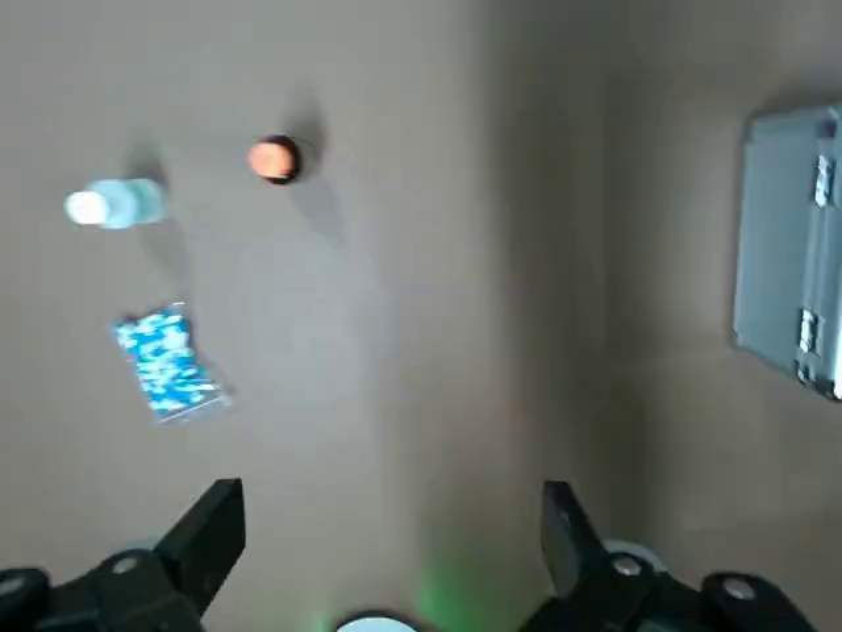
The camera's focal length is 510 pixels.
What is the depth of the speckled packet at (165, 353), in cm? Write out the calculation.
Actual size ≈ 13.1 cm
Opposite edges: (146, 314), (194, 412)
Apparent size = √((194 - 146)² + (412 - 314)²) = 109 px
Distance from the camera = focal length · actual size / apparent size = 510 · 13.1 / 109 = 61.3 cm
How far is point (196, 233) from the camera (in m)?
0.568
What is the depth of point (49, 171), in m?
0.551
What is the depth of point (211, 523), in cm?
12.1
